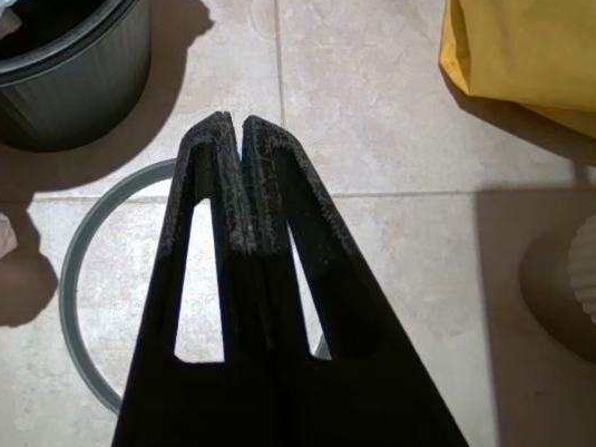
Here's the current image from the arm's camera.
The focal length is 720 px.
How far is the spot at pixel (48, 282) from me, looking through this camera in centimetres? 63.9
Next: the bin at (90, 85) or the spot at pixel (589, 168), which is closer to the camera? bin at (90, 85)
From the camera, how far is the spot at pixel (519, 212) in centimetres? 71.4
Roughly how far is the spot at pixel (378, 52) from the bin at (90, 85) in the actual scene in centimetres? 32.6
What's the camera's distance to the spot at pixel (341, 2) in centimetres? 72.2
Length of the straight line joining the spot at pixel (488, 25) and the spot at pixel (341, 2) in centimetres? 15.0
